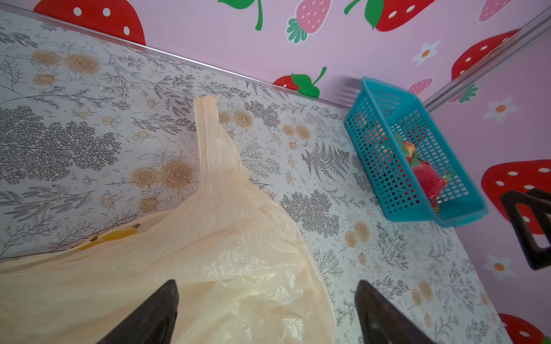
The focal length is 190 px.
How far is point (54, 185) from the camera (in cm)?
22.7
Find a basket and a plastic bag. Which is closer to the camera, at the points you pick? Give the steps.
Basket: at (368, 122), depth: about 46.2 cm
Plastic bag: at (226, 244), depth: about 23.2 cm
Compare the depths: 23.2 < 46.2
Answer: plastic bag
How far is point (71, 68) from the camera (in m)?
0.291
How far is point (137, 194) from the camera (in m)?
0.259
